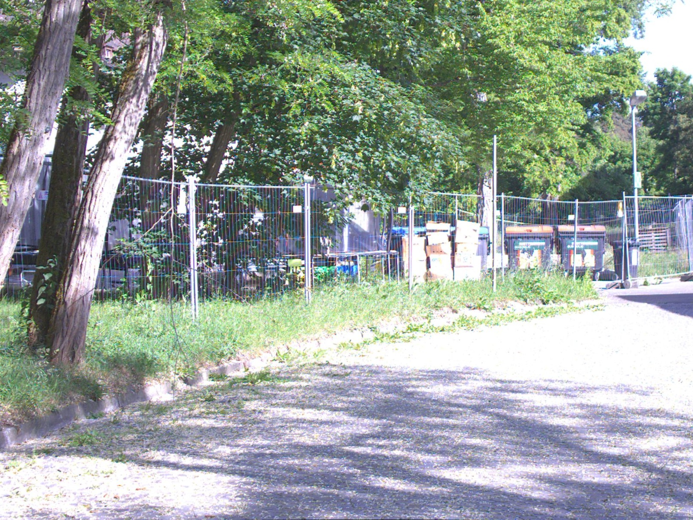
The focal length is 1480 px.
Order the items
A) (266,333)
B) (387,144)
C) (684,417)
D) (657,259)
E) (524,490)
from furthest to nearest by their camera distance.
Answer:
(657,259), (387,144), (266,333), (684,417), (524,490)

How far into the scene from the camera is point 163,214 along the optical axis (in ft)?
75.7

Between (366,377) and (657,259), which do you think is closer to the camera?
(366,377)

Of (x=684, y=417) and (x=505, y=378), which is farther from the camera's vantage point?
(x=505, y=378)

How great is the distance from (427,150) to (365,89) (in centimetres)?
376

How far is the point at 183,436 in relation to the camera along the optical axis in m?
10.4

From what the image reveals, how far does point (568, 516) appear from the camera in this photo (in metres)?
7.65

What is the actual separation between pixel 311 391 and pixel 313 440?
291 centimetres

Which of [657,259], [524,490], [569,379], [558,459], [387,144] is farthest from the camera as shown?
[657,259]

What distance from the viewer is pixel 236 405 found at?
1232 cm

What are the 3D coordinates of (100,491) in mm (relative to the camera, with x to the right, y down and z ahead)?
(-1395, 1303, 8438)

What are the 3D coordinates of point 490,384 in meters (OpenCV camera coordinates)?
(1.31, 1.12, 13.56)

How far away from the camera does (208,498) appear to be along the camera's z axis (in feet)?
26.8

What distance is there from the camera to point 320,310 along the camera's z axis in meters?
19.4

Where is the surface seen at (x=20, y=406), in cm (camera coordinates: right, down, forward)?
(-238, 106, 1086)

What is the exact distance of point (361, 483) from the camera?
8.58m

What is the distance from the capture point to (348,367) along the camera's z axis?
15177 mm

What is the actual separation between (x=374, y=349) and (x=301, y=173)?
4.48 metres

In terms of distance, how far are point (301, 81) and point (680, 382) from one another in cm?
910

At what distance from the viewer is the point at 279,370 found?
1509 centimetres

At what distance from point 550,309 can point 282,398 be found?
1250cm

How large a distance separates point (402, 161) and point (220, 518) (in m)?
13.8

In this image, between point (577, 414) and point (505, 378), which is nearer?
point (577, 414)
